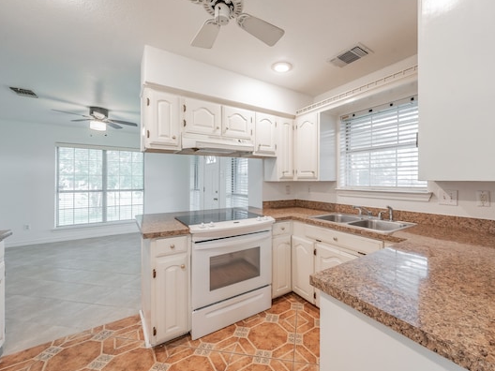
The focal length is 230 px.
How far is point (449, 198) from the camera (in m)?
1.86
